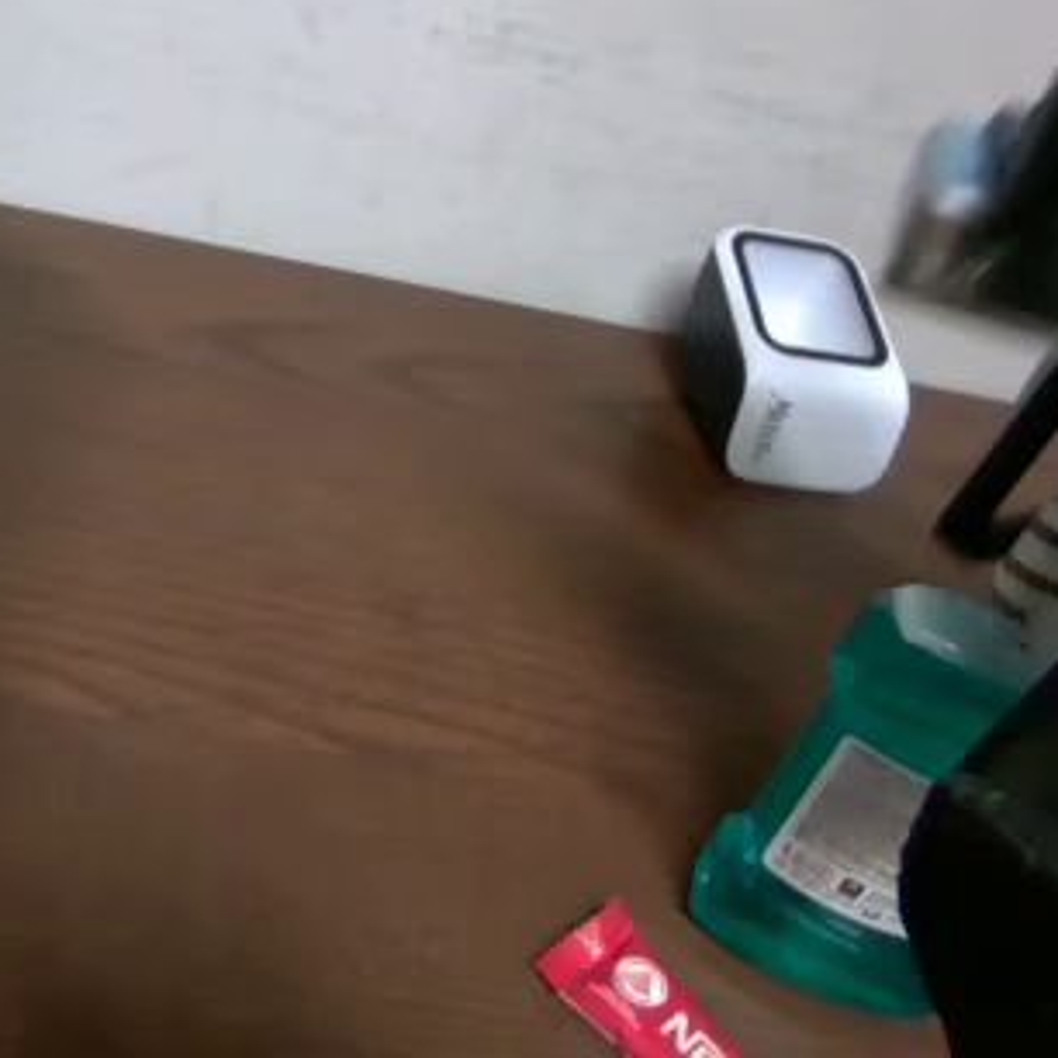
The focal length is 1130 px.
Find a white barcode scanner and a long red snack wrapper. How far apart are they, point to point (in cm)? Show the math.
White barcode scanner: at (796, 388), depth ~ 52.9 cm
Long red snack wrapper: at (606, 973), depth ~ 31.3 cm
Difference across the image ~ 22.0 cm
Depth difference = 52.9 - 31.3 = 21.6 cm
Total distance = sqrt(difference across the image**2 + depth difference**2) = sqrt(22.0**2 + 21.6**2) = 30.8 cm
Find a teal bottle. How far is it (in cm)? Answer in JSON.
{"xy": [790, 900], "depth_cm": 31.6}
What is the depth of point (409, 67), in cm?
59.1
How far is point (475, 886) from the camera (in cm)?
33.6
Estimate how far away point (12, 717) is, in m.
0.352
